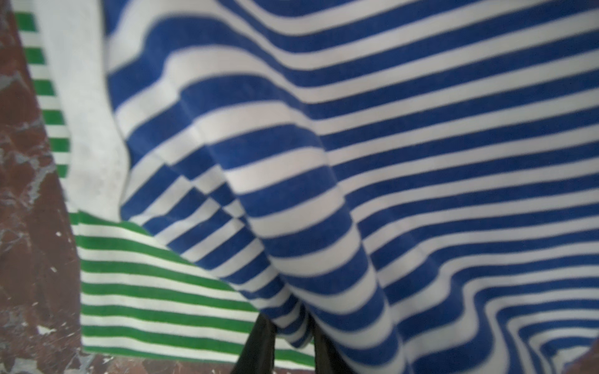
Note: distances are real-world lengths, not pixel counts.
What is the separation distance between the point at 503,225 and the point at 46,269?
0.650ft

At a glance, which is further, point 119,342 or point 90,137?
point 119,342

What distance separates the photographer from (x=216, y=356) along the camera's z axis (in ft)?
0.33

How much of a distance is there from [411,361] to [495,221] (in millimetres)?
57

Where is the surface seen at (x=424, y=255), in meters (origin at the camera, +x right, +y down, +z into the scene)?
(0.050, 0.024, 0.080)

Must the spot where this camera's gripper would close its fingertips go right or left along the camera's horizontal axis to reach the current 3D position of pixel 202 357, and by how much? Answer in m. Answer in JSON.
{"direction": "left", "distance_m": 0.043}

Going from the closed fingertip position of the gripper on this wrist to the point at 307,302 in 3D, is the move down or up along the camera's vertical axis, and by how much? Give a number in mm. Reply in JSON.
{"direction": "up", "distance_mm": 18}

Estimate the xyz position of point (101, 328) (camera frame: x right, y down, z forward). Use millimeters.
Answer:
(-91, 62, 100)

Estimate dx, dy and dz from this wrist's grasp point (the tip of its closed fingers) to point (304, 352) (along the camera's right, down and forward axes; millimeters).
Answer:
(5, 22, 4)

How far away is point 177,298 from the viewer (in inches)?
3.81

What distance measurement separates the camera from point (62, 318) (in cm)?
10.7

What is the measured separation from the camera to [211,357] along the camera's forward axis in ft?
0.33

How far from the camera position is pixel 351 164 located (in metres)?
0.07

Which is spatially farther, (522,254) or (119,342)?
(119,342)

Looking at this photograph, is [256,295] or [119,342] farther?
[119,342]

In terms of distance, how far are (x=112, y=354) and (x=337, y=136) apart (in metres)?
0.14

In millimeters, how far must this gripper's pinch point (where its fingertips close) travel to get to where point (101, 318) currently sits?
91

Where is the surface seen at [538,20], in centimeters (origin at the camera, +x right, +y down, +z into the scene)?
(7.2, -4.6, 6.1)

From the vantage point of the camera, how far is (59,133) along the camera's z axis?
0.248 feet

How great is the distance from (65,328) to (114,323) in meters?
0.04

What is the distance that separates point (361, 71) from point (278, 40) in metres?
0.03

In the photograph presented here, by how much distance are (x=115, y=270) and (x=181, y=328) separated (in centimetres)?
3.8

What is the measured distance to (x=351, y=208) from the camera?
78mm

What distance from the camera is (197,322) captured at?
3.90 inches

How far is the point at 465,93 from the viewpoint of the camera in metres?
0.07
